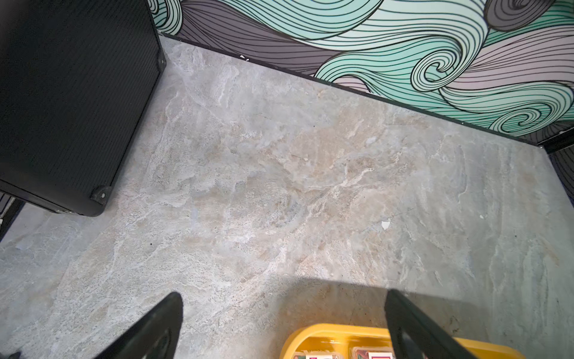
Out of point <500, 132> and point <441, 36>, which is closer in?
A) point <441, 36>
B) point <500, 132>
A
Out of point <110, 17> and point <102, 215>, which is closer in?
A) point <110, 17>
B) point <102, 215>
A
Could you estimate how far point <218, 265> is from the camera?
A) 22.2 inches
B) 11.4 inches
B
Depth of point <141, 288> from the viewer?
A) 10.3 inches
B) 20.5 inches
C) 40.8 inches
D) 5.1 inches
A
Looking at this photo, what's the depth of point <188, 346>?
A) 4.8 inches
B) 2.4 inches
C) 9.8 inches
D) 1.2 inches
C
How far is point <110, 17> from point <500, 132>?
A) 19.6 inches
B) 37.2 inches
B
